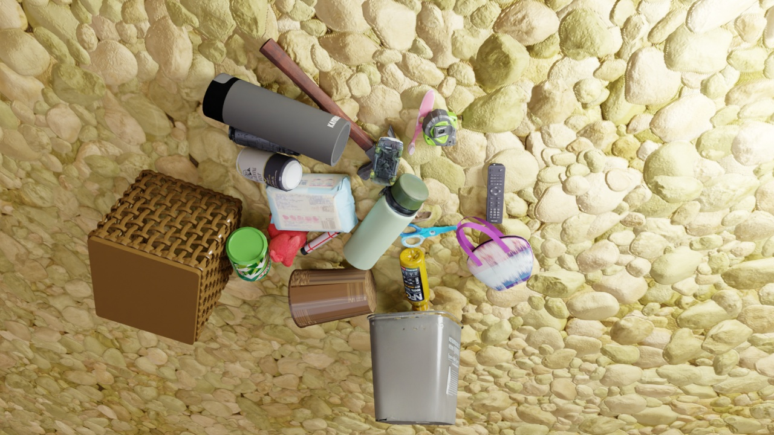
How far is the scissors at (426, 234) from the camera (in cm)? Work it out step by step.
Edges: (400, 242), (456, 226)
Physical size across the view ≈ 11.8 cm
Size in pixels = √((456 − 400)² + (242 − 226)²) = 58 px
Focal length ≈ 550 px
Depth = focal length × physical size ÷ size in pixels = 550 × 11.8 ÷ 58 = 111.9 cm
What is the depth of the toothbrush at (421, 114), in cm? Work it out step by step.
Edges: (432, 89), (409, 155)
Physical size across the view ≈ 12.1 cm
Size in pixels = √((432 − 409)² + (155 − 89)²) = 70 px
Depth = focal length × physical size ÷ size in pixels = 550 × 12.1 ÷ 70 = 95.1 cm
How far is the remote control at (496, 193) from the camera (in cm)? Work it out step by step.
Edges: (497, 163), (494, 224)
Physical size across the view ≈ 11.4 cm
Size in pixels = √((497 − 494)² + (224 − 163)²) = 61 px
Depth = focal length × physical size ÷ size in pixels = 550 × 11.4 ÷ 61 = 102.8 cm
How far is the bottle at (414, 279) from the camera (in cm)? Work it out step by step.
Edges: (411, 247), (420, 310)
Physical size across the view ≈ 13.9 cm
Size in pixels = √((420 − 411)² + (310 − 247)²) = 64 px
Depth = focal length × physical size ÷ size in pixels = 550 × 13.9 ÷ 64 = 119.5 cm
